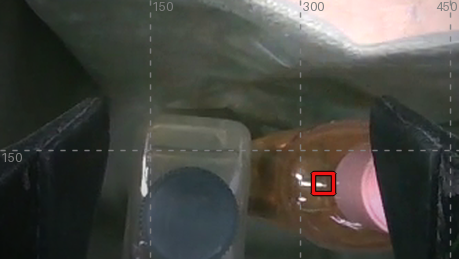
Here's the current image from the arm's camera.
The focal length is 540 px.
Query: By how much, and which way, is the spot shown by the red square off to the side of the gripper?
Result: About 0.032 m right.
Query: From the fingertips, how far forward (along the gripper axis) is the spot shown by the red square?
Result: That'd be 0.007 m.
